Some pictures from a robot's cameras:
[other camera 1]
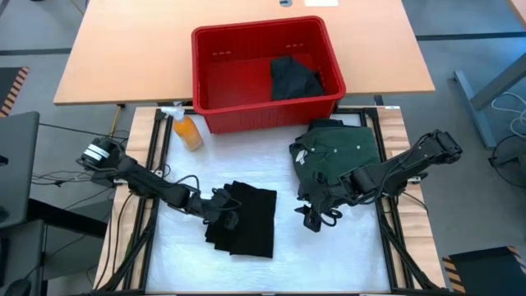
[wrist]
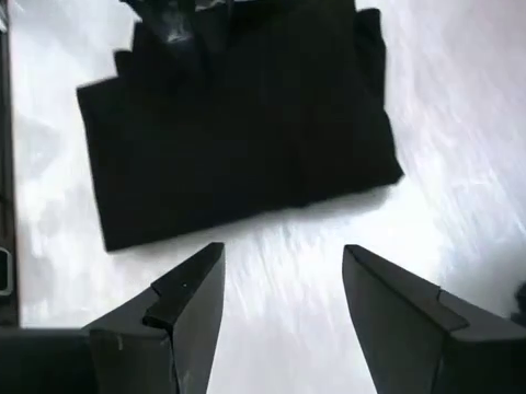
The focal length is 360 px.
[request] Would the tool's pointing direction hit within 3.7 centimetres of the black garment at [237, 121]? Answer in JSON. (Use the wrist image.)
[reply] {"value": true}
